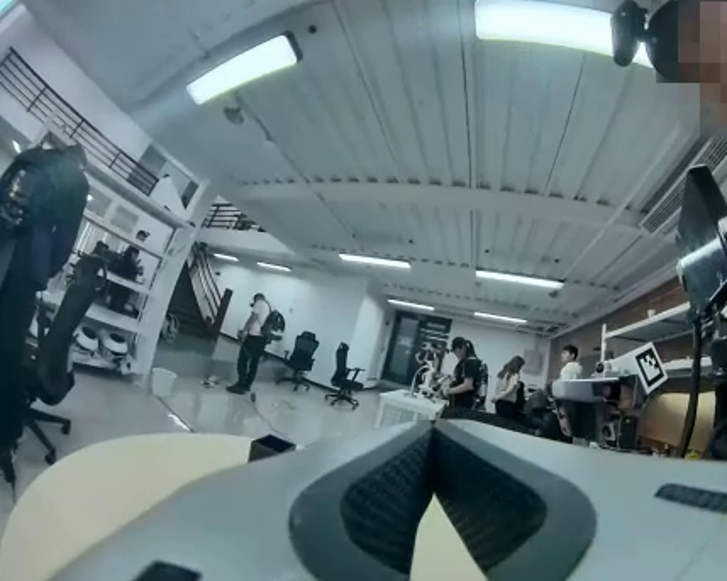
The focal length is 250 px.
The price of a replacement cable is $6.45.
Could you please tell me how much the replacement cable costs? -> $6.45
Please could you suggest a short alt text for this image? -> Fisheye view of people working in a bright, lab-like room with office chairs and shelves.
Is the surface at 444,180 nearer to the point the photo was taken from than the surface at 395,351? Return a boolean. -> True
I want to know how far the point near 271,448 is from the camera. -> Approximately 2ft.
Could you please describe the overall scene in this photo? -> This is a wide, distorted view of a bright indoor workspace with a ribbed white ceiling, long strip lights and a shiny floor. Several people are standing around the room, some of them near tables on the right, and there are black office chairs and white shelving. A smooth, pale piece of equipment with dark vent-like openings fills the bottom of the view.
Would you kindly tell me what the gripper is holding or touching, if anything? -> Nothing that can be clearly seen.
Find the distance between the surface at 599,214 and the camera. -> About 5ft.
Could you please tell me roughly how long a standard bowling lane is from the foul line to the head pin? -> A standard bowling lane is 60 feet, or about 18.3 metres, from the foul line to the head pin.
